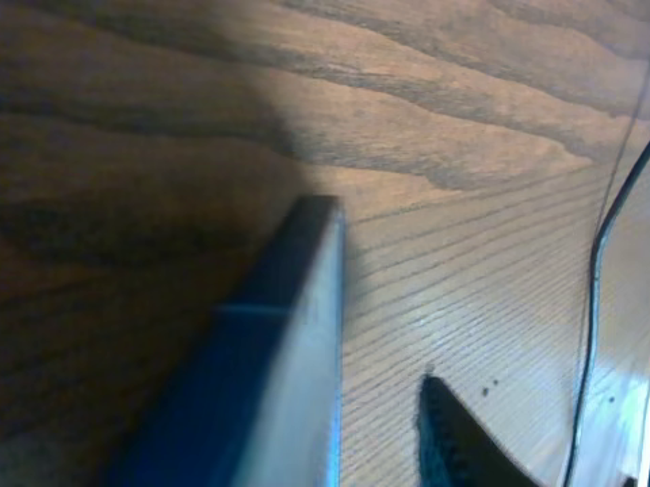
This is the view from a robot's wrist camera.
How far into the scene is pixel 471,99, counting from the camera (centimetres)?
12.6 cm.
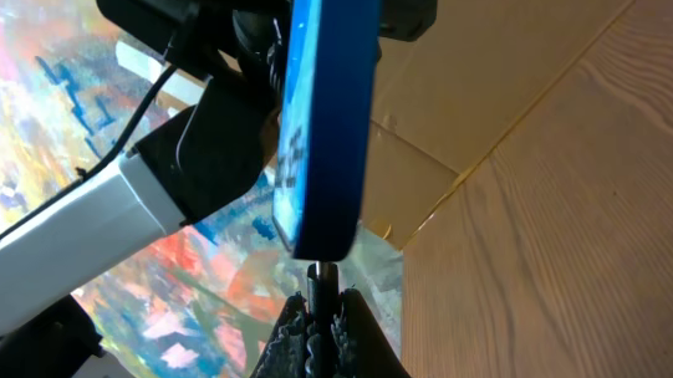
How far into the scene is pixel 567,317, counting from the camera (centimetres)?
39.7 cm.
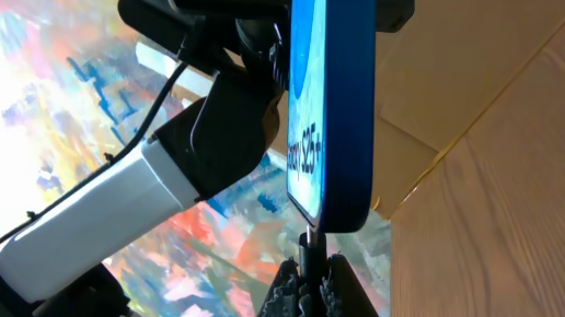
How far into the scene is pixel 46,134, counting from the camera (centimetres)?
103.4 cm.
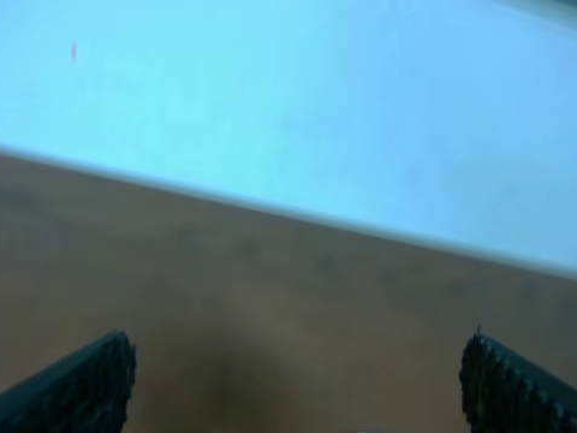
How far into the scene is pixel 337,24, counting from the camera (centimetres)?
46.3 cm.
